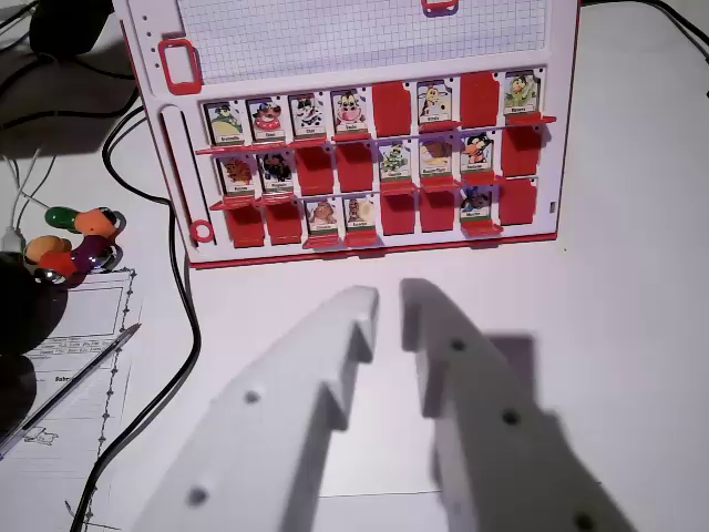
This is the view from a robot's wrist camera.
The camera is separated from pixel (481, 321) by 11.8 in.
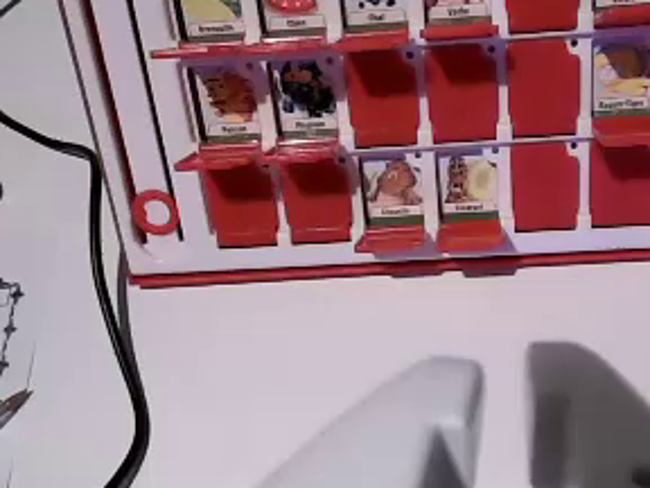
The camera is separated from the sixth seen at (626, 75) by 11.4 in.
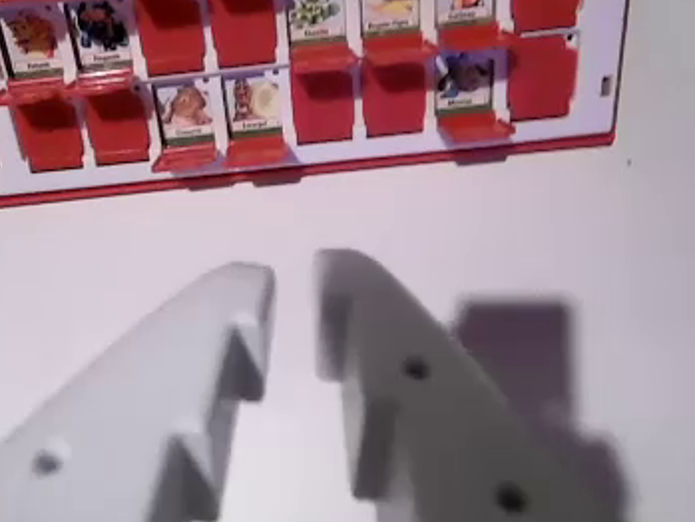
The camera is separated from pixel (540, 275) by 12.6 in.
